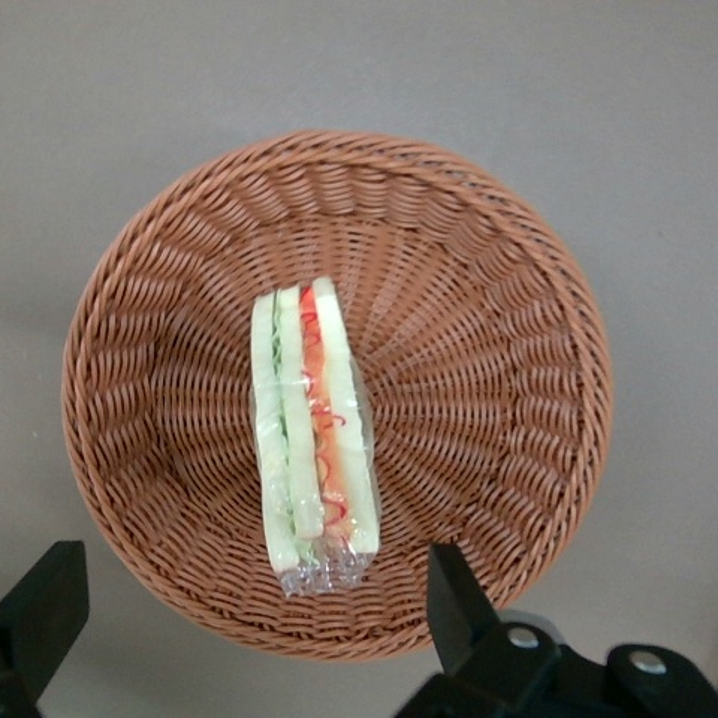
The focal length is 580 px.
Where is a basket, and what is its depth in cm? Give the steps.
Pixel: (166, 299)
Endpoints: (92, 513), (581, 274)
Size in pixels = √((581 − 92)² + (513 − 274)²) = 544 px
Real size ≈ 29.1 cm
Distance from the camera = focal length × real size ÷ size in pixels = 580 × 29.1 ÷ 544 = 31.0 cm
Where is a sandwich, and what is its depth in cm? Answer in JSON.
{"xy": [313, 434], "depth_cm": 26.5}
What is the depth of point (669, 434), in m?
0.359
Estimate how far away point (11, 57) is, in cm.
33.2
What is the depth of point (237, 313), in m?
0.340
